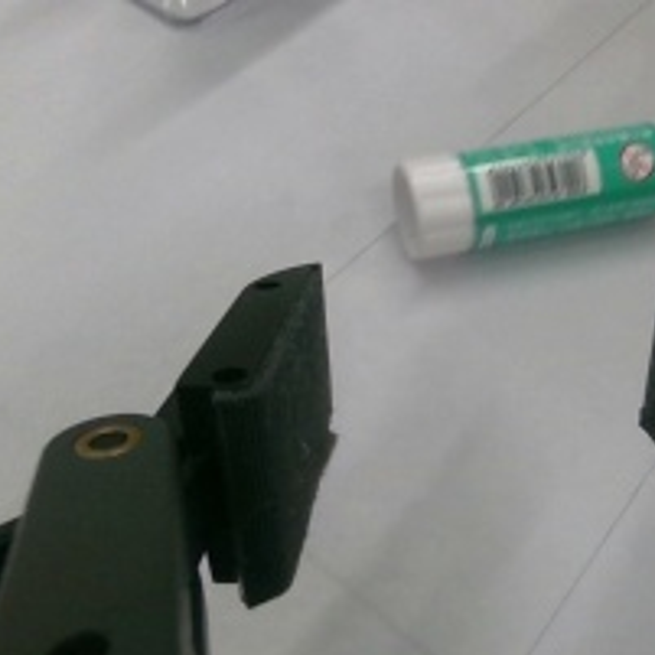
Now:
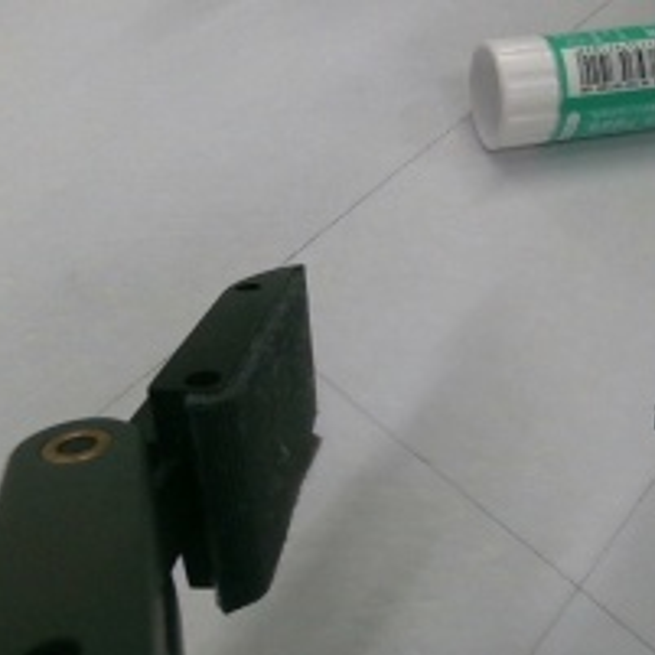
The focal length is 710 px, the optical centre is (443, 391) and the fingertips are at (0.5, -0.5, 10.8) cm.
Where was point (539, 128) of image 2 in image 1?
[457, 241]
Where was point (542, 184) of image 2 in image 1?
[466, 290]
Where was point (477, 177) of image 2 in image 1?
[402, 287]
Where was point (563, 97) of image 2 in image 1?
[476, 214]
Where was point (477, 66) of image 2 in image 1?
[397, 184]
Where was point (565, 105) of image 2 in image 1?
[479, 221]
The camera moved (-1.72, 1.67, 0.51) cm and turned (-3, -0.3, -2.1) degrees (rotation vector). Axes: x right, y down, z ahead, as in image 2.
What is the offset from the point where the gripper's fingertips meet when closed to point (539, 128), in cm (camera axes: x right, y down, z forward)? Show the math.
In image 1: (457, 241)
Lens distortion: small
Corrected for the turn = (457, 241) rotated by (3, 0.3, 2.1) degrees = (467, 202)
Disparity in y = 202 - 128 = 74 px
Pixels from centre = 202 - 391 = -189 px
Depth = (focal length × move down - pixels from centre × move ahead) / disparity = (710 × 1.67 - (-189) × 0.51) / 74 = (1185.7 - (-96.39)) / 74 = 1282.09 / 74 = 17.3 cm
Right of the camera = (x - centre x) × depth / focal length = (539 - 443) × 17.3 / 710 = 2.3 cm
Down from the camera = (y - centre y) × depth / focal length = (128 - 391) × 17.3 / 710 = -6.4 cm
From the fingertips = (right, down, depth) - fingertips = (2.3, -6.4, 17.3) - (0.5, -0.5, 10.8) = (1.8, -5.9, 6.5) cm
Between the fingers? no
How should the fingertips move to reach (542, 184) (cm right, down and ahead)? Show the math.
In image 1: (466, 290)
Lens distortion: small
Corrected for the turn = (466, 290) rotated by (3, 0.3, 2.1) degrees = (474, 253)
Disparity in y = 253 - 184 = 69 px
Pixels from centre = 253 - 391 = -138 px
Depth = (focal length × move down - pixels from centre × move ahead) / disparity = (710 × 1.67 - (-138) × 0.51) / 69 = (1185.7 - (-70.38)) / 69 = 1256.08 / 69 = 18.2 cm
Right of the camera = (x - centre x) × depth / focal length = (542 - 443) × 18.2 / 710 = 2.5 cm
Down from the camera = (y - centre y) × depth / focal length = (184 - 391) × 18.2 / 710 = -5.3 cm
From the fingertips = (right, down, depth) - fingertips = (2.5, -5.3, 18.2) - (0.5, -0.5, 10.8) = (2.0, -4.8, 7.4) cm
Between the fingers? no
